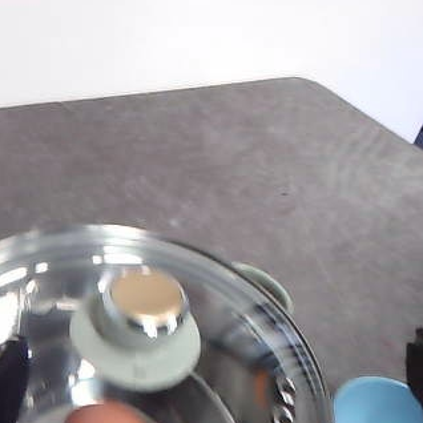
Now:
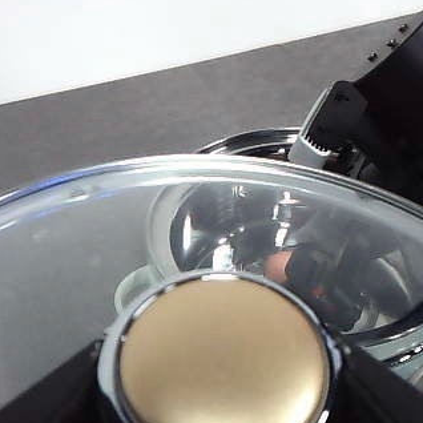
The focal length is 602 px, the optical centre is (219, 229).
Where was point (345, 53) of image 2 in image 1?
[132, 123]
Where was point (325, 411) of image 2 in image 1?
moved
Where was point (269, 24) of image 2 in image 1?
[48, 80]
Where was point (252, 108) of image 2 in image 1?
[28, 179]
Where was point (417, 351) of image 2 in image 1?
out of view
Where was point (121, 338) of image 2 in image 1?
moved
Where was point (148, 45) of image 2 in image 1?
out of view
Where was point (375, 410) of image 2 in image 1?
on the gripper
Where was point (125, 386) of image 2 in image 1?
moved
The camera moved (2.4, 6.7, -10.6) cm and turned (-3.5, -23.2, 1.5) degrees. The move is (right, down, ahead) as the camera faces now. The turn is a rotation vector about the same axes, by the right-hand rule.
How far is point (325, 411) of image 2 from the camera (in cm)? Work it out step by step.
Match in image 1: it moved, so can't triangulate
Depth ≈ 9.5 cm
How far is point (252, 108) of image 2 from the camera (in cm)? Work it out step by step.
Match in image 1: (28, 179)
Lens distortion: small
Without the rotation = (28, 179) rotated by (3.5, 23.2, -1.5) degrees = (276, 146)
Disparity in y = 146 - 108 = 38 px
Pixels from centre = 146 - 229 = -83 px
Depth = (focal length · move down - pixels from centre · move ahead) / disparity = (602 · 6.7 - (-83) · (-10.6)) / 38 = (4033.4 - 879.8) / 38 = 3153.6 / 38 = 83.0 cm
